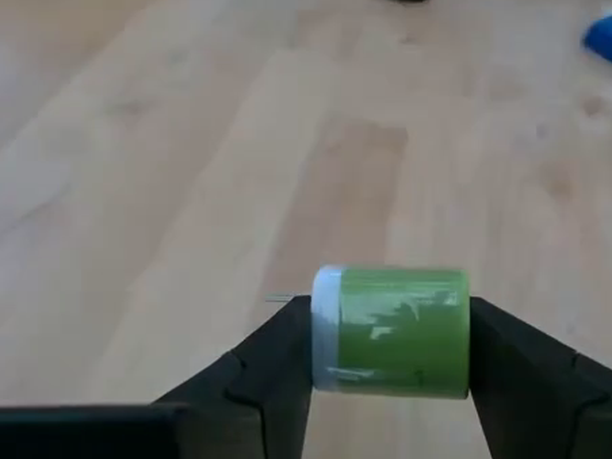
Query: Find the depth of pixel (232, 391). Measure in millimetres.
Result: 62 millimetres, roughly.
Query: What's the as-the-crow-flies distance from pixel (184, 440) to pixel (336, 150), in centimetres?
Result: I'd say 20.3 centimetres.
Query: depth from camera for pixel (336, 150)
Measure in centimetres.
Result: Somewhere near 23.2 centimetres.
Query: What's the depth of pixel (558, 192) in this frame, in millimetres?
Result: Around 222 millimetres.
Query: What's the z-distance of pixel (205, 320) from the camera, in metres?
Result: Estimated at 0.174 metres.
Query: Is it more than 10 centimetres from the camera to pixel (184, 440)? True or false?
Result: false
